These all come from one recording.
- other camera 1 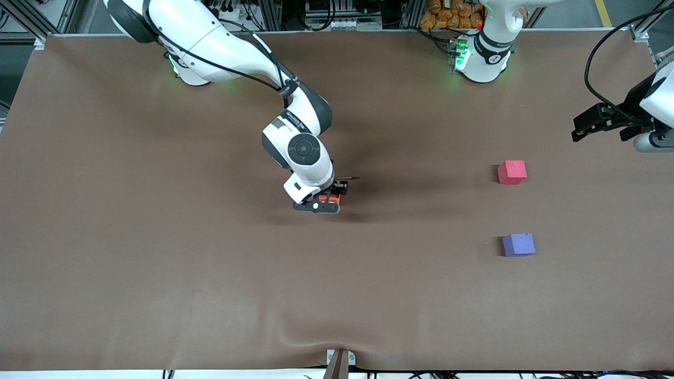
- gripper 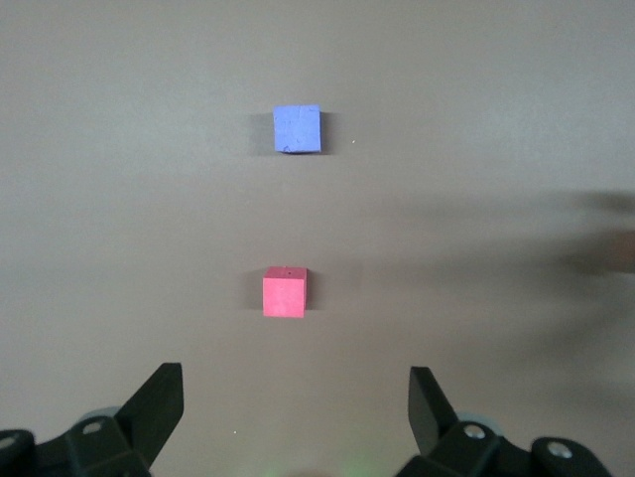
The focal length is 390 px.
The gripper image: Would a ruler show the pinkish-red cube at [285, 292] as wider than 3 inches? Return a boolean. False
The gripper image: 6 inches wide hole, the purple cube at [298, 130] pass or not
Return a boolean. True
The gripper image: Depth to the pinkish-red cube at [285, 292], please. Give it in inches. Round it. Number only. 22
